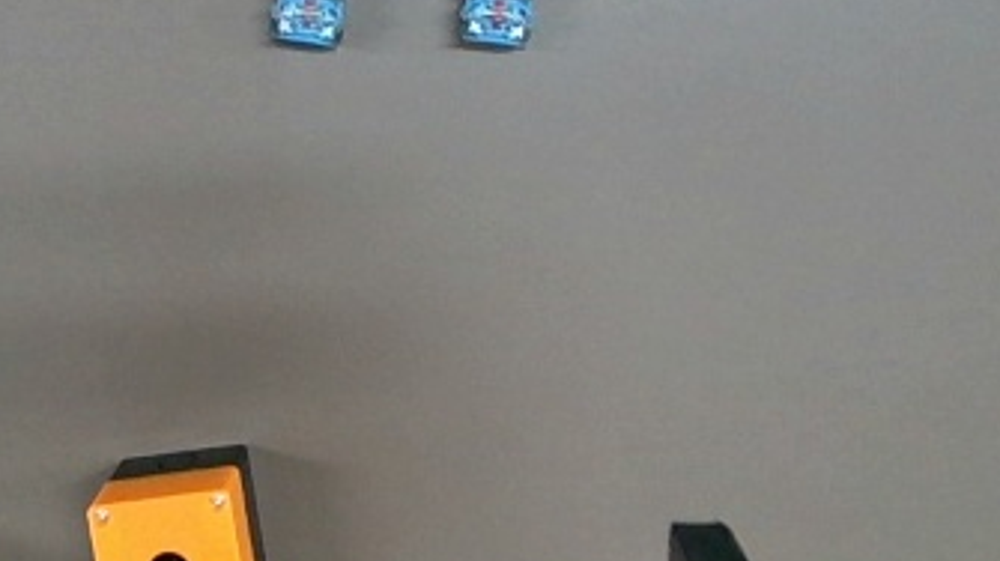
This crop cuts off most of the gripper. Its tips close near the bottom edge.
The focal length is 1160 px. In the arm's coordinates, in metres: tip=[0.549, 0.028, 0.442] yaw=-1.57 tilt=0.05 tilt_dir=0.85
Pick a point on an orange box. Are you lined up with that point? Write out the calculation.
Orange box: pixel (171, 526)
Going straight down, the gripper lands at: (414, 171)
Offset right in the picture ≈ -0.121 m
Offset up in the picture ≈ -0.169 m
Picture right, in the arm's axes = (cos(yaw), sin(yaw)) = (cos(-1.57), sin(-1.57)) = (0.001, -1.000)
Picture up, in the arm's axes = (-sin(yaw), cos(yaw)) = (1.000, 0.001)
Move = offset right · picture right + offset up · picture up = -0.121 · (0.001, -1.000) + (-0.169) · (1.000, 0.001) = (-0.169, 0.121) m
Target = tip + move = (0.549, 0.028) + (-0.169, 0.121) = (0.380, 0.149) m
Distance to move = √((-0.169)² + 0.121²) = 0.208 m
Lined up (within 0.02 m)? 0.208 ≥ 0.02, so no
